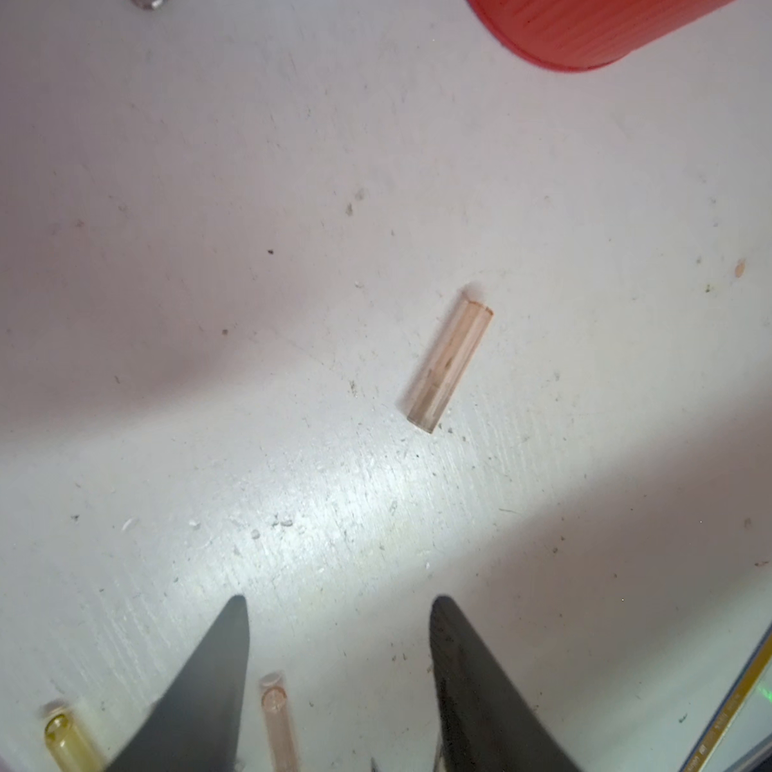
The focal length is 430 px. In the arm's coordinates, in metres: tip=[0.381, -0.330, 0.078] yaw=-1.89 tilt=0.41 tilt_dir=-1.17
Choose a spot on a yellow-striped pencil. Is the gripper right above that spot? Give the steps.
Yellow-striped pencil: pixel (765, 661)
Spot straight below the gripper: (286, 496)
Offset right in the image ≈ 0.305 m
Offset up in the image ≈ -0.154 m
Image right, in the arm's axes = (cos(yaw), sin(yaw)) = (cos(-1.89), sin(-1.89)) = (-0.314, -0.949)
Image up, in the arm's axes = (-sin(yaw), cos(yaw)) = (0.949, -0.314)
Move = offset right × image right + offset up × image up = 0.305 × (-0.314, -0.949) + (-0.154) × (0.949, -0.314) = (-0.242, -0.241) m
Target = tip + move = (0.381, -0.330) + (-0.242, -0.241) = (0.139, -0.571) m
Distance to move = √((-0.242)² + (-0.241)²) = 0.342 m
Lined up (within 0.02 m)? 0.342 ≥ 0.02, so no
